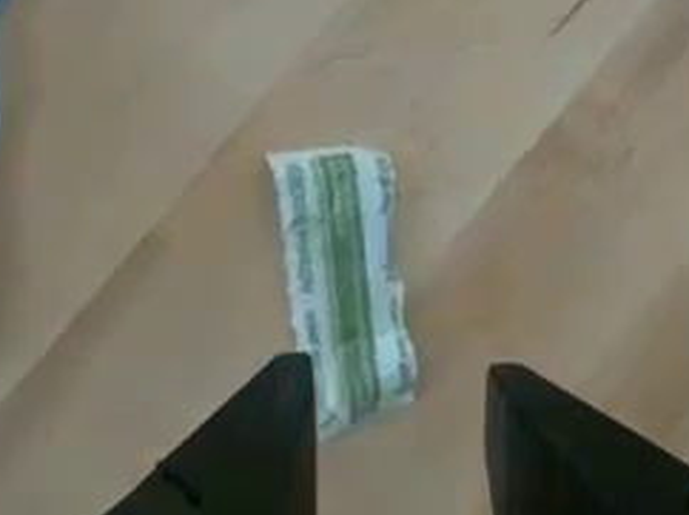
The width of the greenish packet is 2.2 cm.
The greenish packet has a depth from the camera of 17.4 cm.
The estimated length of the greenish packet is 5.2 cm.
